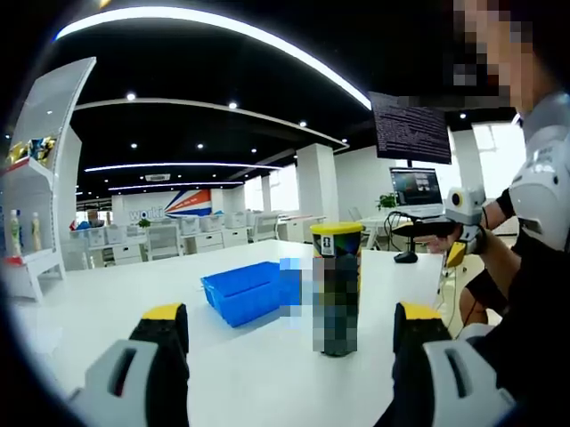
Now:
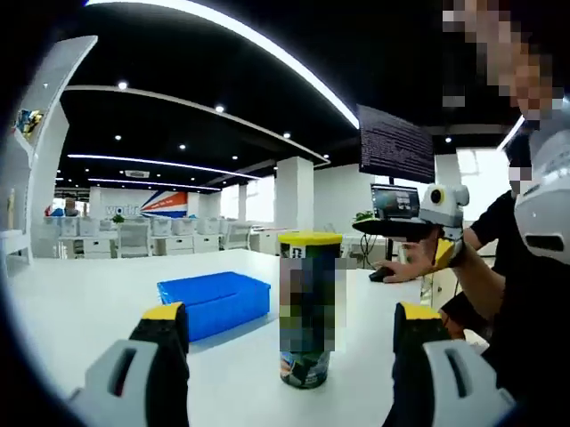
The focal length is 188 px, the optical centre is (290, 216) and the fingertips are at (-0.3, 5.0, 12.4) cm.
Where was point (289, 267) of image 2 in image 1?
[320, 254]
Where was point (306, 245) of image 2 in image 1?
[333, 234]
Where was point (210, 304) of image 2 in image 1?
[244, 294]
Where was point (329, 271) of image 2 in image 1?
[354, 254]
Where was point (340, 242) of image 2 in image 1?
[362, 229]
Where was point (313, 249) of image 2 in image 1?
[339, 237]
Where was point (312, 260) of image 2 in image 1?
[336, 248]
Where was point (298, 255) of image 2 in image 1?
[328, 243]
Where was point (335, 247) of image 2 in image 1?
[357, 235]
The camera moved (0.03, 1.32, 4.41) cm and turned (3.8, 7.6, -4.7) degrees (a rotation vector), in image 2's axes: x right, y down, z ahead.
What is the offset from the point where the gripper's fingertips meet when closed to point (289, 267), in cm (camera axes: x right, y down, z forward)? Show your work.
Match in image 1: (320, 254)
Lens distortion: small
Without the rotation = (320, 254) rotated by (-3.8, -7.6, 4.7) degrees = (291, 268)
Parallax in x = 291 − 289 = 2 px, too small to triangulate
Depth by eye ≈ 16.4 cm
Right of the camera = (x − centre x) × depth / focal length = (289 − 290) × 16.4 / 188 = -0.1 cm
Down from the camera = (y − centre y) × depth / focal length = (267 − 216) × 16.4 / 188 = 4.4 cm
Offset = (right, down, depth) − fingertips = (-0.1, 4.4, 16.4) − (-0.3, 5.0, 12.4) = (0.2, -0.6, 4.0) cm
If I closed now, would that point be between the fingertips? no
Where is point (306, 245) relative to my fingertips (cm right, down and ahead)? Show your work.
Match in image 1: (333, 234)
Lens distortion: small
Without the rotation = (333, 234) rotated by (-3.8, -7.6, 4.7) degrees = (306, 249)
Parallax in y = 249 − 245 = 4 px, too small to triangulate
Depth by eye ≈ 16.3 cm
Right of the camera = (x − centre x) × depth / focal length = (306 − 290) × 16.3 / 188 = 1.4 cm
Down from the camera = (y − centre y) × depth / focal length = (245 − 216) × 16.3 / 188 = 2.5 cm
Offset = (right, down, depth) − fingertips = (1.4, 2.5, 16.3) − (-0.3, 5.0, 12.4) = (1.7, -2.5, 3.9) cm
If I closed now, would that point be between the fingertips? no
